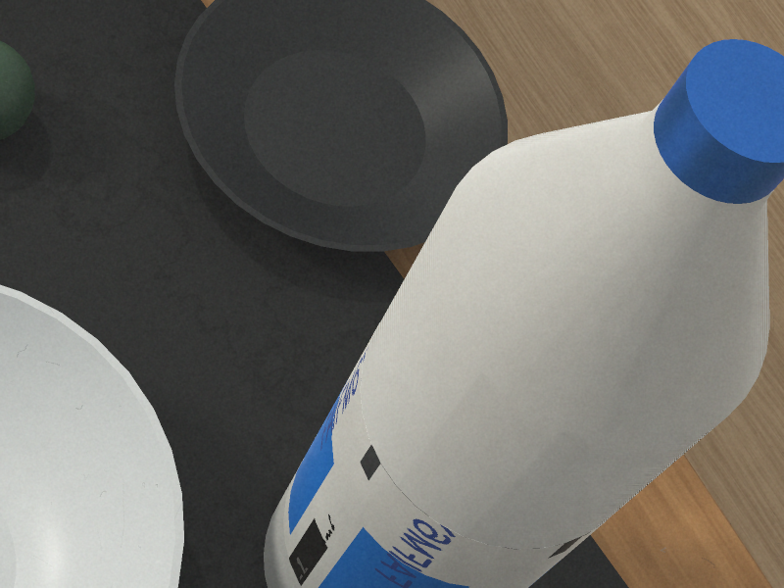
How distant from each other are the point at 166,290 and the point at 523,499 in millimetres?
255

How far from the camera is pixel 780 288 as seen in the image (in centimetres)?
152.3

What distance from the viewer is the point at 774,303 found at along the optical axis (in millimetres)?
1512

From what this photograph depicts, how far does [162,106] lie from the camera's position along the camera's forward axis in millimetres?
630

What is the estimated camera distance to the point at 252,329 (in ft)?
1.94

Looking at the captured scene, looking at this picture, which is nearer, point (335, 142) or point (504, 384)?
point (504, 384)

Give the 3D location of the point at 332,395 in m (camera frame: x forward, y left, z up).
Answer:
(0.587, 0.024, -0.041)

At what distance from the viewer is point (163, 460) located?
50.0 cm

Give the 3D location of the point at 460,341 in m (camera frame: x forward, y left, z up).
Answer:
(0.343, -0.016, -0.011)

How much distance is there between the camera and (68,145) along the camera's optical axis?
0.61 m

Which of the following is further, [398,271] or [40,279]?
[398,271]

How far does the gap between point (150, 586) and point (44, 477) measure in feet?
0.22

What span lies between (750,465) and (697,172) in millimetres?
1170

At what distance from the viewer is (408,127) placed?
65.4 centimetres

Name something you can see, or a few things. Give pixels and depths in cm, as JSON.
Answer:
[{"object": "plate", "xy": [337, 115], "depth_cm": 64.7}]

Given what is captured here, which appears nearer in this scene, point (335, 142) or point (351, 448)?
point (351, 448)

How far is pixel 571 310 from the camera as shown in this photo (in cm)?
32.4

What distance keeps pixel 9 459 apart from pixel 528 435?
0.26 metres
